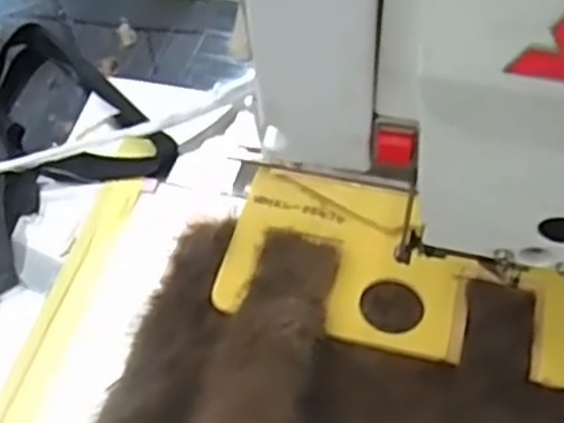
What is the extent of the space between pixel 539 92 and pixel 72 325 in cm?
27.2

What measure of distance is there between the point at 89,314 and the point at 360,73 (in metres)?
0.22

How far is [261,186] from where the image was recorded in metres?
0.43

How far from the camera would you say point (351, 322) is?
38.0 cm

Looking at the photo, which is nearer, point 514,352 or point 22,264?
point 514,352

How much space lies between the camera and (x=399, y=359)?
37.1 cm

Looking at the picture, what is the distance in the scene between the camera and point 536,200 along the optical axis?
0.922 ft

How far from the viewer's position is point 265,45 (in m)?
0.26

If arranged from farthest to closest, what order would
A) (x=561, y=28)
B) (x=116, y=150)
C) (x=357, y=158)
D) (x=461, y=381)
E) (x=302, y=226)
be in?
(x=116, y=150) > (x=302, y=226) > (x=461, y=381) > (x=357, y=158) > (x=561, y=28)

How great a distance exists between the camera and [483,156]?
0.27 meters

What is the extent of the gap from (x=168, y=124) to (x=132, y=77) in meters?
0.06

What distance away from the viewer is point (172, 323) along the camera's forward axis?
1.262 feet

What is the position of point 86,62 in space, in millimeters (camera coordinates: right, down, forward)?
(-132, -101, 504)

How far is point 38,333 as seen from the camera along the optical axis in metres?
0.40

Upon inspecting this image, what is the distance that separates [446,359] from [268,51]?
187mm

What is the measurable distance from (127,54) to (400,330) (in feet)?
0.92

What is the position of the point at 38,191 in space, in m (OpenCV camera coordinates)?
(-0.149, -0.012, 0.452)

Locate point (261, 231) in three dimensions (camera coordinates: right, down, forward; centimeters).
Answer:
(-1.1, 1.1, 40.9)

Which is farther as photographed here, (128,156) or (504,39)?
(128,156)

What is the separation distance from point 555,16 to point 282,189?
23.5 cm

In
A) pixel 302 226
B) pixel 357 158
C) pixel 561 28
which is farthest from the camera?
pixel 302 226

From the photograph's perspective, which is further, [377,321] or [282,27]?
[377,321]

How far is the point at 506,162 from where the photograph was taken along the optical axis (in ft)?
0.87
